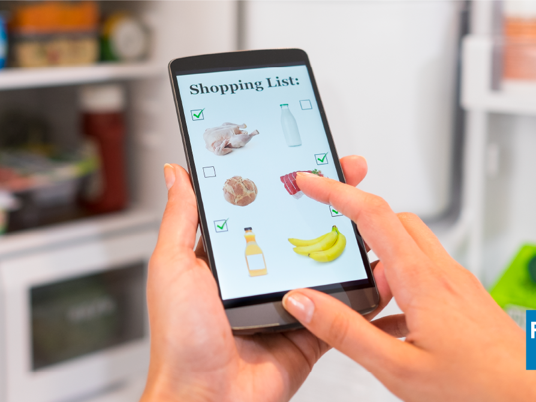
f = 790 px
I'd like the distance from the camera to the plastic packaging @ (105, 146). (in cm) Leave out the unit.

118.1

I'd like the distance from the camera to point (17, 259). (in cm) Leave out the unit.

108.2

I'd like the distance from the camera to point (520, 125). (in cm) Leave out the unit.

99.6

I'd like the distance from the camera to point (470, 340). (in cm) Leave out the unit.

60.8

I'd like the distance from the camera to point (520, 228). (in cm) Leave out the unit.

102.1

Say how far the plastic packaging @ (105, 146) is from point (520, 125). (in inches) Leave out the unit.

22.8

